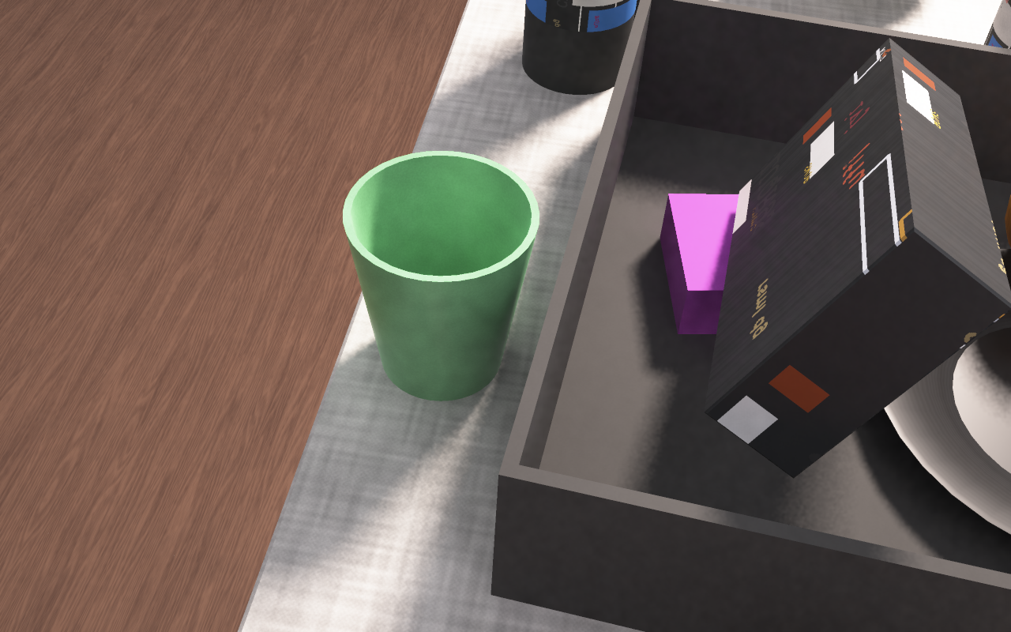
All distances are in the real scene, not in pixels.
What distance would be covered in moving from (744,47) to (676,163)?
6.6cm

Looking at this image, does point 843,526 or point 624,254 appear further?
point 624,254

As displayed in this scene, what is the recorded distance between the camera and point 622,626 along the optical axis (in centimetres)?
39.3

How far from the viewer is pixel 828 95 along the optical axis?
1.830 ft

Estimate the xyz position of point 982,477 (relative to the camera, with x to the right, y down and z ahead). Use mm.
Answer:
(184, 62, 426)

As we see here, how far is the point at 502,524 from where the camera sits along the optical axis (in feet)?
1.194

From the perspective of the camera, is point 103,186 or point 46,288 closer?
point 46,288

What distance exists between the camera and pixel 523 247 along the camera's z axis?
406mm

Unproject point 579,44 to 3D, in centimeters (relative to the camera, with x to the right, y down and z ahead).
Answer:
(3.9, -14.4, 58.7)

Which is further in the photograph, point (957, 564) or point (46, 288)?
point (46, 288)

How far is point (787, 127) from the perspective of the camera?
0.576 meters

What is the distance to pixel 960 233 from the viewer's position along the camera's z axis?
33.3cm

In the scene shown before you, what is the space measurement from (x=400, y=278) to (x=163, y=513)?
1.161 m

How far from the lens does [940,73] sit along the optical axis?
0.534 metres

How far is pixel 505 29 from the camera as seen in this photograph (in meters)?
0.652

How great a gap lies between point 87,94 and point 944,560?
2.011 m

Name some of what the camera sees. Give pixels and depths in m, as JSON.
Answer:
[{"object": "box", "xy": [854, 265], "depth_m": 0.332}]

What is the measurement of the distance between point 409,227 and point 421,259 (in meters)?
0.018
